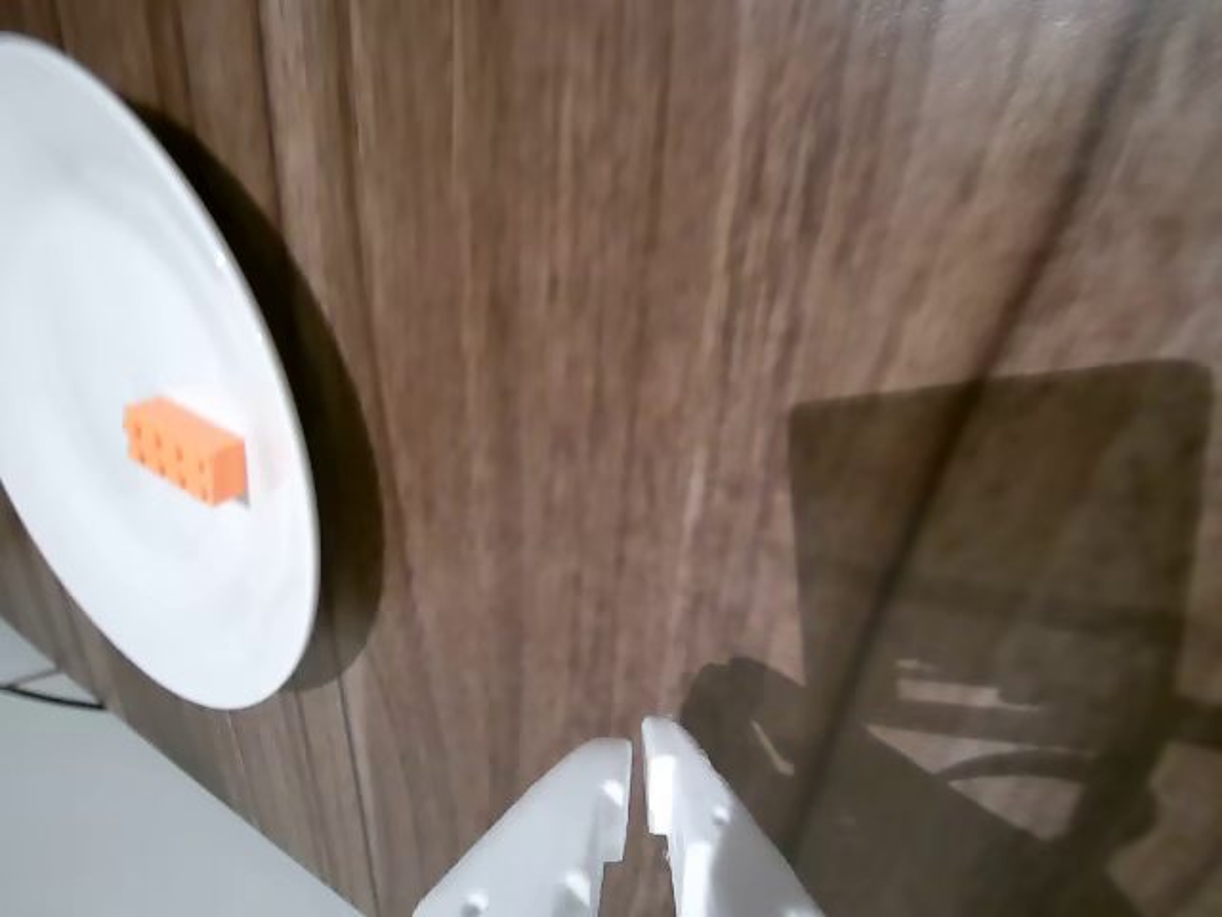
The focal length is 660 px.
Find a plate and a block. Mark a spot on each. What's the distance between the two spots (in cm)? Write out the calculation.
Plate: pixel (115, 230), depth: about 18.7 cm
Block: pixel (186, 449), depth: about 17.8 cm
Offset in the image plane: about 6.7 cm
Depth offset = 18.7 - 17.8 = 0.9 cm
Total distance = sqrt(offset in the image plane^2 + depth offset^2) = sqrt(6.7^2 + 0.9^2) = 6.8 cm
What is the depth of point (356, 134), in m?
0.14
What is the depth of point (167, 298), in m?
0.19
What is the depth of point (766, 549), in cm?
11.8
